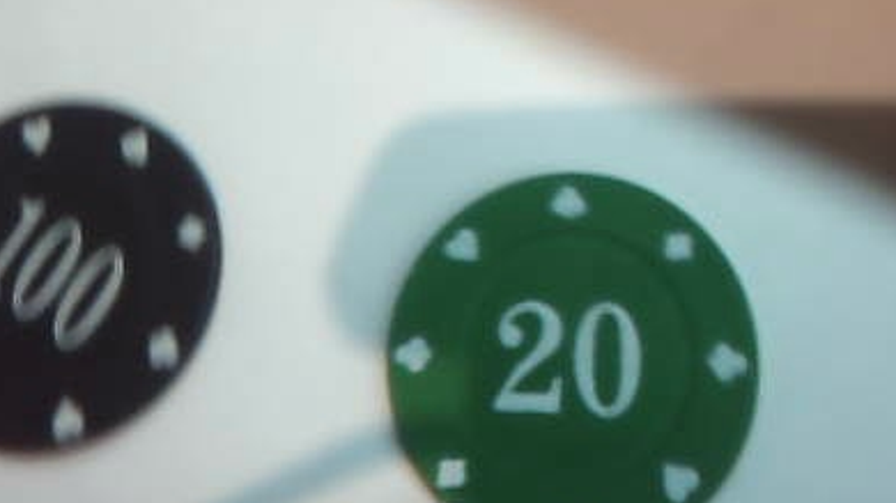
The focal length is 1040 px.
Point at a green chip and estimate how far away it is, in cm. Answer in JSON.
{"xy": [575, 343], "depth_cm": 10.9}
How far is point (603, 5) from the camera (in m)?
0.12
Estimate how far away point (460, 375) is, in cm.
11.0
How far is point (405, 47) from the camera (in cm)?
12.0
